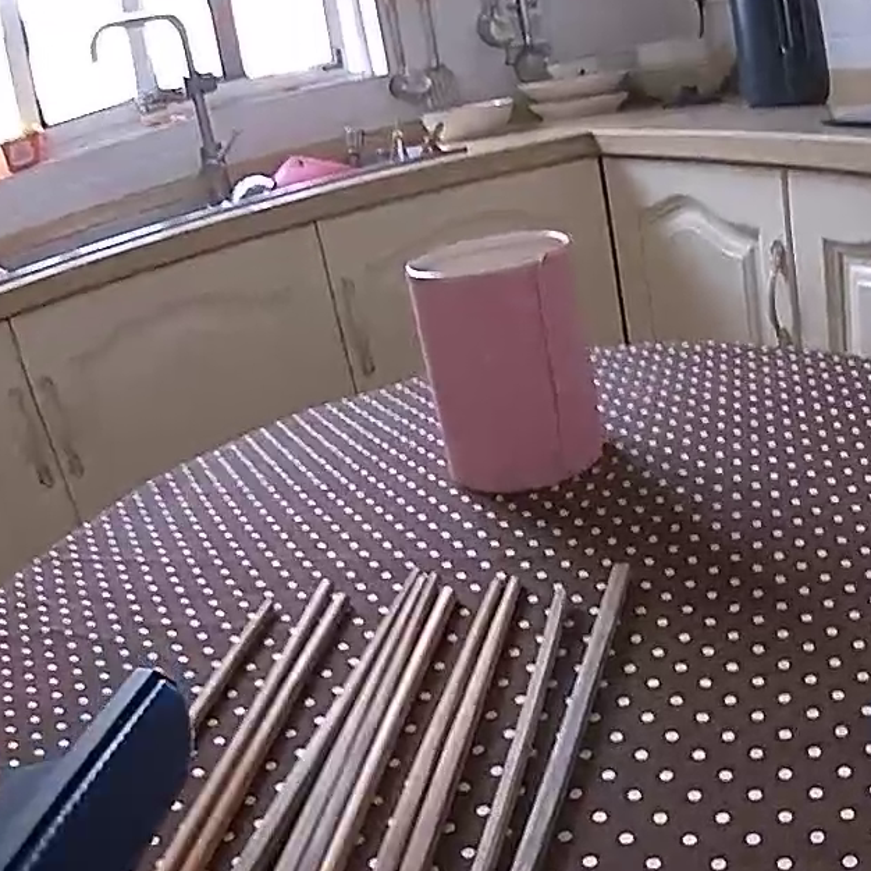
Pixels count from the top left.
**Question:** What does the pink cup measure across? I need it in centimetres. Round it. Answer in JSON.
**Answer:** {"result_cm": 8}

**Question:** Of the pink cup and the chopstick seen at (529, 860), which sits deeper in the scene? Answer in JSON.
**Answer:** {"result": "pink cup"}

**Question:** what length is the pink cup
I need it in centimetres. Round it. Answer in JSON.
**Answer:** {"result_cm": 13}

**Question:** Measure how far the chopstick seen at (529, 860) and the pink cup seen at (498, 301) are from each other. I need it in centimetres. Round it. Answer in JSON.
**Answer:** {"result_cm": 25}

